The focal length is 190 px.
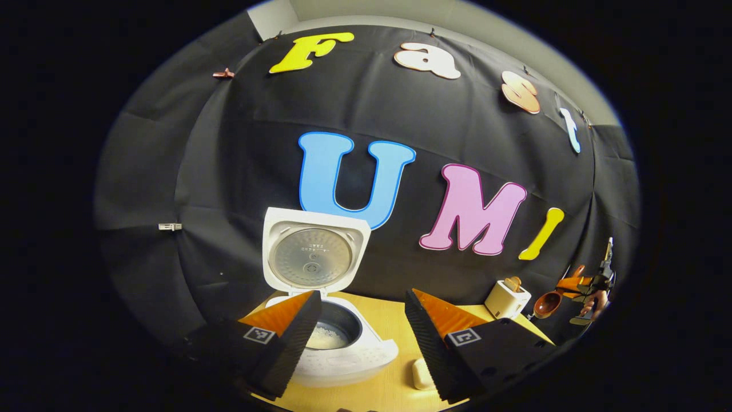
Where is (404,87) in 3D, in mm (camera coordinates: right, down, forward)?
(120, -429, 438)

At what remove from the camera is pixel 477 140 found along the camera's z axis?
45.4cm

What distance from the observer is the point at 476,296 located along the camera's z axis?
0.636 m

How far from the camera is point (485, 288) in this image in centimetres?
61.7

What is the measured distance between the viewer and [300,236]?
0.371 metres

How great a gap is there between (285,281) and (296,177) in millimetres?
345

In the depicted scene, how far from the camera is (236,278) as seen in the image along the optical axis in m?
0.617

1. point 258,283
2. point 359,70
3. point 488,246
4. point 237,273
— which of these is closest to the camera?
point 359,70

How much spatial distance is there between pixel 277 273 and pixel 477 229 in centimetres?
61.3

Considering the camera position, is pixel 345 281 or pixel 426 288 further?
pixel 426 288

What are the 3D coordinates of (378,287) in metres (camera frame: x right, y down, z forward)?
(0.049, 0.343, 0.647)

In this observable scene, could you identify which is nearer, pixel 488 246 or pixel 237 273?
pixel 488 246

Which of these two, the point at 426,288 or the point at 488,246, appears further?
the point at 426,288

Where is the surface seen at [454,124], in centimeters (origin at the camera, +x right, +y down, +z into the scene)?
(27.0, -29.2, 45.1)

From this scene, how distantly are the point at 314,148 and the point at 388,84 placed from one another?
0.328 meters

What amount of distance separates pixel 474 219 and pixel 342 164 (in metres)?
0.458

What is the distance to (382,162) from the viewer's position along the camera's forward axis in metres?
0.491

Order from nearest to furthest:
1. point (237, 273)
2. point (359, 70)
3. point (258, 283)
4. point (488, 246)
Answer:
point (359, 70), point (488, 246), point (237, 273), point (258, 283)

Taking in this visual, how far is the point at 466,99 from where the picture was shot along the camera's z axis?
0.425 metres

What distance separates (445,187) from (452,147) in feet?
0.456

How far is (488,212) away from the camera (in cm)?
50.5

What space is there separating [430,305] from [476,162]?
1.719ft

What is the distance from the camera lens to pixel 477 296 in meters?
0.637
